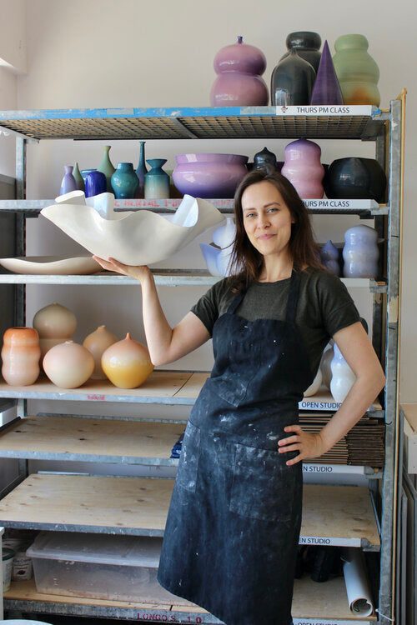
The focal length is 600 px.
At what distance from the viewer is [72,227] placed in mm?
1463

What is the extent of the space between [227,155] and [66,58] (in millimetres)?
1076

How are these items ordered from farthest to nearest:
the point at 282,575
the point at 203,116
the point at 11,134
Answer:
the point at 11,134 > the point at 203,116 > the point at 282,575

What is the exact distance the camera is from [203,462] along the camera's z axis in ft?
5.05

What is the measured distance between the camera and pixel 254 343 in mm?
1485

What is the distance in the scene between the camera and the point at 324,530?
219 cm

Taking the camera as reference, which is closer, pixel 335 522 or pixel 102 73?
pixel 335 522

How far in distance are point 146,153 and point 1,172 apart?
67cm

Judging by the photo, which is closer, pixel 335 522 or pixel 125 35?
pixel 335 522

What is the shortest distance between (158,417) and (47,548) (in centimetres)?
73

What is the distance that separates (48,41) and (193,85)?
702 mm

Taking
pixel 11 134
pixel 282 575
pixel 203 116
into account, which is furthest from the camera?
pixel 11 134

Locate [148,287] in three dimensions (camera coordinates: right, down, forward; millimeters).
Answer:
(-159, -65, 1586)

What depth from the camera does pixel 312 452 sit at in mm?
1500

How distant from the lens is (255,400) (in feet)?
4.81

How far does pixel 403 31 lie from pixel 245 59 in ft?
2.65

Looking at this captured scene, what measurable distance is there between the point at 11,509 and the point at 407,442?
1551mm

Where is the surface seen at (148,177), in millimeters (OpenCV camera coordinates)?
(-229, -512, 2283)

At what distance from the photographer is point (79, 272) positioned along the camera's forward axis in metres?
2.39

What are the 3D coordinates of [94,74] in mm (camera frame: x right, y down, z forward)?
(-516, -1079, 2736)

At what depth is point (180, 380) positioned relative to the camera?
100 inches

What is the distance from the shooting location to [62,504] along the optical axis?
2434 mm

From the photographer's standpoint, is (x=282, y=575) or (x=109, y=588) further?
(x=109, y=588)
